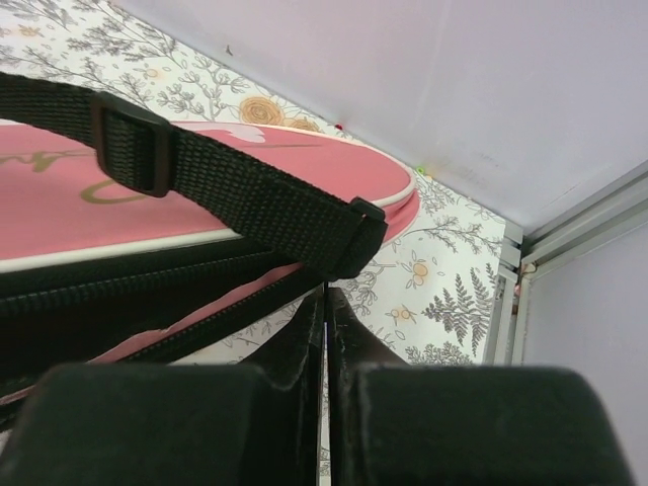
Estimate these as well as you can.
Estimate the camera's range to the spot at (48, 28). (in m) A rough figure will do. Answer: Approximately 0.32 metres
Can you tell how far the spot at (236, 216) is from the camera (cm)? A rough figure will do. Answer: Approximately 10 centimetres
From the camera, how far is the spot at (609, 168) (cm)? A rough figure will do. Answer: Approximately 33 centimetres
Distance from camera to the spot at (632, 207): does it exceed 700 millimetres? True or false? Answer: False
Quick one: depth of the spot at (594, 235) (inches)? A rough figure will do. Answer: Approximately 14 inches
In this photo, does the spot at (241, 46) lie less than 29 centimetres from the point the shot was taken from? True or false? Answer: False
